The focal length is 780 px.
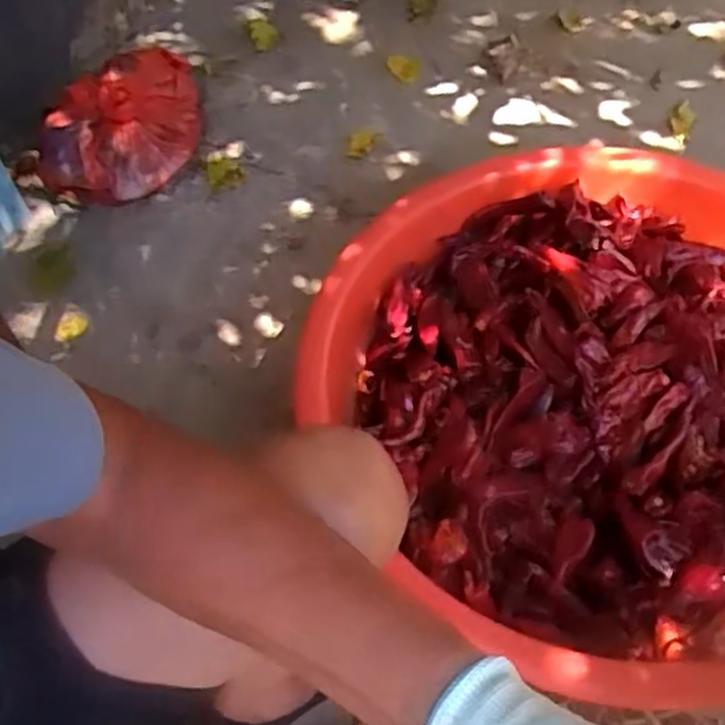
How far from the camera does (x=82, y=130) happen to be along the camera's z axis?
3.697 feet

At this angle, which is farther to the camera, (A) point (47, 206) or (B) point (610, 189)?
(A) point (47, 206)

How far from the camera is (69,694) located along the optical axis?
445 mm

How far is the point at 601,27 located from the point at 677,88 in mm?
184

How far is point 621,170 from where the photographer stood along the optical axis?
869mm

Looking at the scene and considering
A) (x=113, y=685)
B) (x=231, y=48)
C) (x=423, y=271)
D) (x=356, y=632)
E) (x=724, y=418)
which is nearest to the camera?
(x=356, y=632)

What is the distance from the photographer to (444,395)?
2.462 ft

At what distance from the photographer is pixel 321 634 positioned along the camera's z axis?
0.313 metres

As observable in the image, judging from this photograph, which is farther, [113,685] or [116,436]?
[113,685]

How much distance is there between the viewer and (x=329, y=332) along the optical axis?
81.0 cm

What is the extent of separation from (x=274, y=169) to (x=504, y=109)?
36.1 cm

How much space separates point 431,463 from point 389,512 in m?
0.304

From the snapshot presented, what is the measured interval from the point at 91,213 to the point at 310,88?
39.6cm

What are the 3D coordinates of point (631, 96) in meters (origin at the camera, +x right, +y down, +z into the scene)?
(0.411, -0.406, 1.196)

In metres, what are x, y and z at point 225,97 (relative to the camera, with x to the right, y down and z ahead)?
(-0.216, -0.419, 1.245)

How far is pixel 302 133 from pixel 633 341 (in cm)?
66.4

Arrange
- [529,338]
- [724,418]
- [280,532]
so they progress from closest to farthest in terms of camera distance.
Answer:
[280,532], [724,418], [529,338]

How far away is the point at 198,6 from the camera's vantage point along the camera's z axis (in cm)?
138.8

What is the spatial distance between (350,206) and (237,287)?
215 mm

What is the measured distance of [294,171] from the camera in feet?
3.864

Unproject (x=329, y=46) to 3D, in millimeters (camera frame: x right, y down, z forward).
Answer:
(-55, -533, 1328)

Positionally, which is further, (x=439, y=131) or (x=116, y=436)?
(x=439, y=131)

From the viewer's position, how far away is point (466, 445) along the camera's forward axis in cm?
69.8
